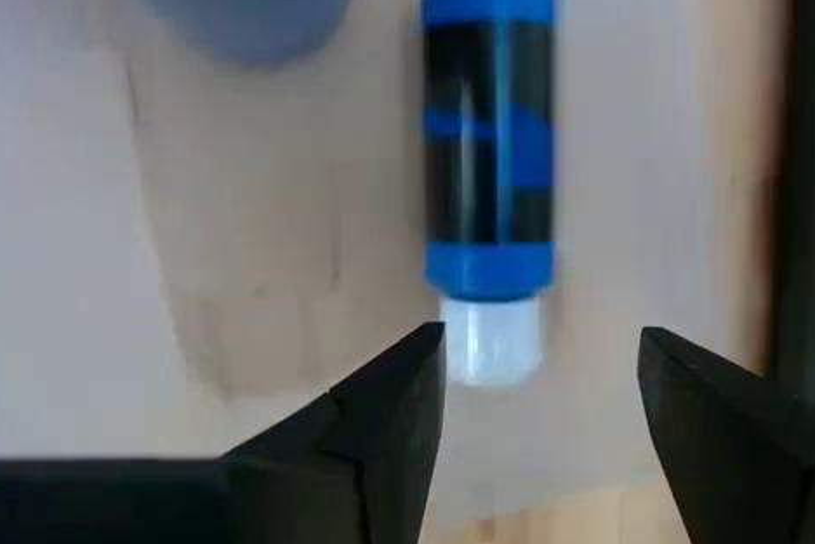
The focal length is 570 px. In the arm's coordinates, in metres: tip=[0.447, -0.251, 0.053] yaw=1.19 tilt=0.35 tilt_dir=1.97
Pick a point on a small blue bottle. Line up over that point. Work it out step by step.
Small blue bottle: pixel (487, 127)
Spot straight below the gripper: (504, 314)
Offset right in the picture ≈ -0.006 m
Offset up in the picture ≈ 0.044 m
Picture right, in the arm's axes = (cos(yaw), sin(yaw)) = (cos(1.19), sin(1.19)) = (0.372, 0.928)
Picture up, in the arm's axes = (-sin(yaw), cos(yaw)) = (-0.928, 0.372)
Move = offset right · picture right + offset up · picture up = -0.006 · (0.372, 0.928) + 0.044 · (-0.928, 0.372) = (-0.043, 0.011) m
New position = tip + move = (0.447, -0.251) + (-0.043, 0.011) = (0.404, -0.240) m
Distance to move = √((-0.043)² + 0.011²) = 0.044 m
Lined up already (within 0.02 m)? 0.044 ≥ 0.02, so no
